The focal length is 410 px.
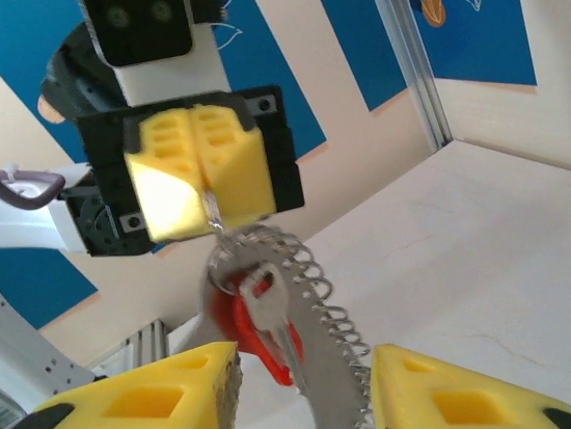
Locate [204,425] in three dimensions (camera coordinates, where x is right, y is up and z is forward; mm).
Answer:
(-13, -35, 67)

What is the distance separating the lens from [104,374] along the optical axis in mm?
778

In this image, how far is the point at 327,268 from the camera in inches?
28.03

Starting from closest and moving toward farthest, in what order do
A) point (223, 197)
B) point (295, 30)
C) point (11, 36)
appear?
point (223, 197) → point (11, 36) → point (295, 30)

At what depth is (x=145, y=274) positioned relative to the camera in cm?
80.8

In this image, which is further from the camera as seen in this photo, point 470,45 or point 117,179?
point 470,45

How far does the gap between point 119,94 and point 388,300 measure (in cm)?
45.8

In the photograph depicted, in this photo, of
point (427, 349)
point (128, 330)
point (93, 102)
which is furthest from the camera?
point (128, 330)

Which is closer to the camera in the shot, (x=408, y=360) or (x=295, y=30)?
(x=408, y=360)

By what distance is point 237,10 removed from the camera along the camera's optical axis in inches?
27.63

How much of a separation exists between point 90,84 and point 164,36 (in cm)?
9.1

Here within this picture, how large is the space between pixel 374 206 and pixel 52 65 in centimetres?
63.4

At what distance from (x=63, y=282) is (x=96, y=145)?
2.213 feet

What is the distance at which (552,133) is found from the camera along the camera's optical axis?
61.7 cm

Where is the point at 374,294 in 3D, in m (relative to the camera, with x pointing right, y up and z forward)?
(0.133, -0.119, 0.605)

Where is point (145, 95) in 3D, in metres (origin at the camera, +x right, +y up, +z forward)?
(-0.069, 0.059, 0.204)

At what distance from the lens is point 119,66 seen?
0.19 metres

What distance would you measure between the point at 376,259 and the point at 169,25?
54.8 cm

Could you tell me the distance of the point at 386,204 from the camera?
780 millimetres

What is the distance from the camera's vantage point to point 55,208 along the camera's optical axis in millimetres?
298

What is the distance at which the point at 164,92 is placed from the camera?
20.5cm

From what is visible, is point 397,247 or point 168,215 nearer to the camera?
point 168,215

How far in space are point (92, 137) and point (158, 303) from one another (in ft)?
2.31
